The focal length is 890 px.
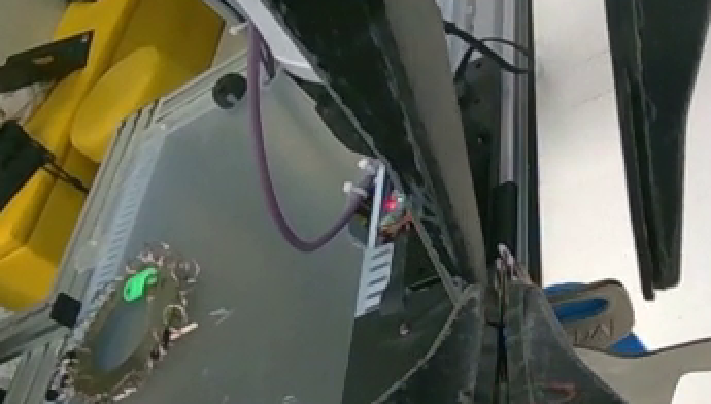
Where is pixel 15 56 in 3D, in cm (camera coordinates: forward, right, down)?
(300.7, -104.4, -45.7)

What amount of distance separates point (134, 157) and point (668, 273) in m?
0.94

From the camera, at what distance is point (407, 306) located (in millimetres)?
592

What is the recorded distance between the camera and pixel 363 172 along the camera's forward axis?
2.368ft

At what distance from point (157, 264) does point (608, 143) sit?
464mm

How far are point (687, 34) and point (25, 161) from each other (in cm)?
270.1

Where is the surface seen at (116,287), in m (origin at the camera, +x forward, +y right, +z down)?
(0.888, -0.219, 0.080)

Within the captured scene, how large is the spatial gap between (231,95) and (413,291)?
0.44 metres

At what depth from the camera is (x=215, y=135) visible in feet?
3.12

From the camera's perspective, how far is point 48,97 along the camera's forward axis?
3012mm

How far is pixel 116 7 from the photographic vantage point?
310.6 cm

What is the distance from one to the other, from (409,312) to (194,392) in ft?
0.69

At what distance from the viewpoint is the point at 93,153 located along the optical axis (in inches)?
102.73

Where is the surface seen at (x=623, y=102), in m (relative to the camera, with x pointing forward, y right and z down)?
(0.142, 0.044, -0.017)

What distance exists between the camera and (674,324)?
0.44 meters

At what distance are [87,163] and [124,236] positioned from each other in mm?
1816

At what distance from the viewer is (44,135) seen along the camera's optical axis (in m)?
2.83

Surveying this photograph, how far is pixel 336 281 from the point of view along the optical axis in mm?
664
